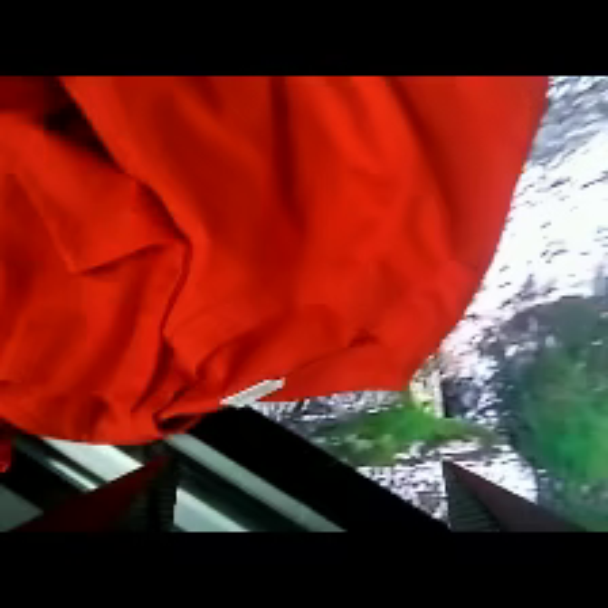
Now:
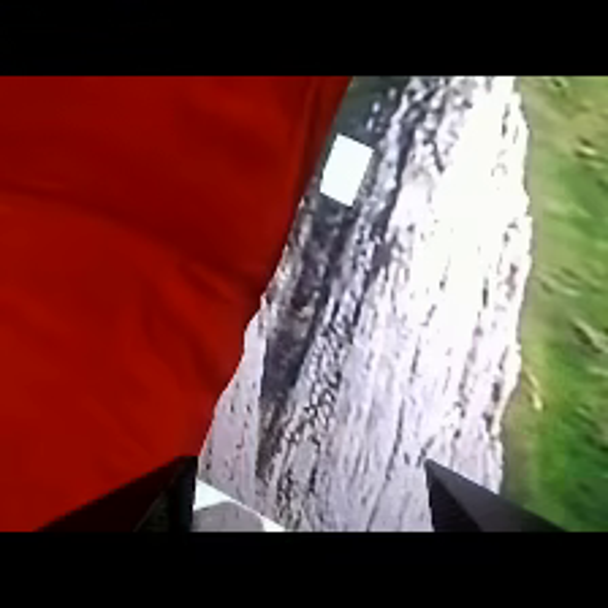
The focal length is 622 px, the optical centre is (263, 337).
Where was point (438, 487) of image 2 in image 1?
on the gripper
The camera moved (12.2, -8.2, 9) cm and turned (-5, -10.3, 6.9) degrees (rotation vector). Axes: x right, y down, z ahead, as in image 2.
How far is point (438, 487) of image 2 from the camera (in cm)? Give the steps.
Same point in image 1: it moves with the camera, so can't triangulate
Depth ≈ 14.8 cm
